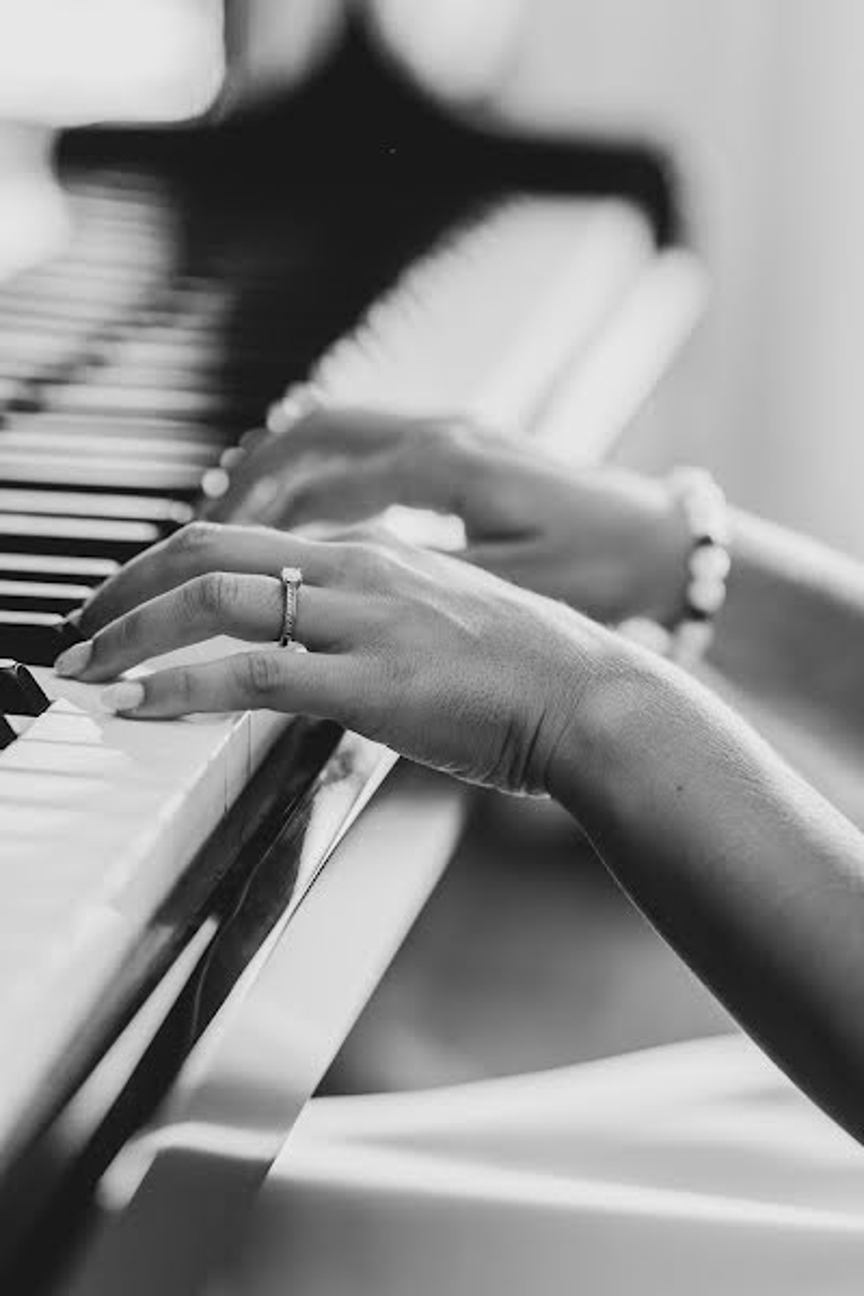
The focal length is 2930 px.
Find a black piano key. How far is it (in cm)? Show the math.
Location: (150, 402)
Endpoints: (42, 394), (260, 411)
Apparent span = sqrt((260 - 42)**2 + (411 - 394)**2) = 219 px
Actual span ~ 8.2 cm
Distance = focal length * actual span / apparent span = 2930 * 8.2 / 219 = 109.7 cm
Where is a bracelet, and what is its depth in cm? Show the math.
Location: (698, 573)
Endpoints: (679, 664), (709, 474)
Apparent span = sqrt((709 - 679)**2 + (664 - 474)**2) = 192 px
Actual span ~ 7.3 cm
Distance = focal length * actual span / apparent span = 2930 * 7.3 / 192 = 111.4 cm
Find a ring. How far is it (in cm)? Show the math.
Location: (290, 603)
Endpoints: (286, 646), (292, 569)
Apparent span = sqrt((292 - 286)**2 + (646 - 569)**2) = 77 px
Actual span ~ 2.1 cm
Distance = focal length * actual span / apparent span = 2930 * 2.1 / 77 = 79.9 cm
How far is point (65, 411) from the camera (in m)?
1.066
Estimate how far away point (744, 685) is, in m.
1.166
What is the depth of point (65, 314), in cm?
117.8
